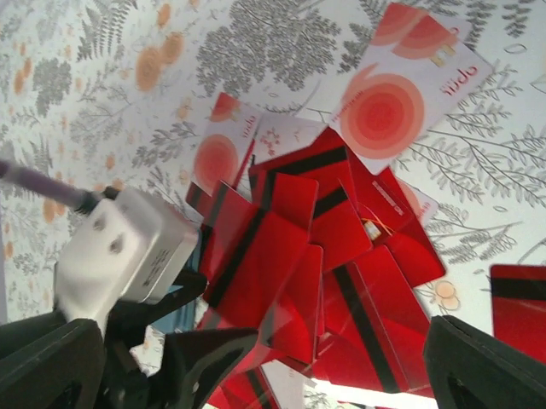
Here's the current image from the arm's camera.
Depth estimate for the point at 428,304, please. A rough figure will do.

22 cm.

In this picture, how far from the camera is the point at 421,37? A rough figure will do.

22 cm.

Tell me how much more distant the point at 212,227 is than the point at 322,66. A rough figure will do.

6 cm.

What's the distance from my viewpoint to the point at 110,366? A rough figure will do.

16 cm.

